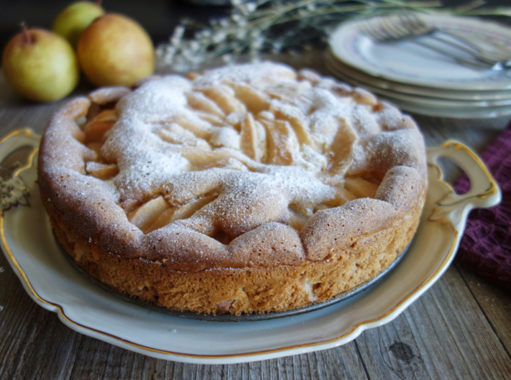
<question>Tell me the distance from the viewpoint to the platter handle at (477, 179). Tell me briefly.</question>
<answer>Depth: 39.6 cm.</answer>
<question>Tell me the distance from the viewpoint to the surface at (504, 275). Tell me briefly.</question>
<answer>Depth: 36.9 cm.</answer>
<question>Tell me the distance from the viewpoint to the surface at (205, 107). Tell me briefly.</question>
<answer>Depth: 41.5 cm.</answer>
<question>Tell me the distance from the viewpoint to the cake at (234, 187). Tell me briefly.</question>
<answer>Depth: 33.9 cm.</answer>
<question>Tell me the distance from the viewpoint to the green pear at (115, 51). Tell me briefly.</question>
<answer>Depth: 57.2 cm.</answer>
<question>Tell me the distance from the viewpoint to the surface at (381, 92). Tell me briefly.</question>
<answer>Depth: 53.9 cm.</answer>
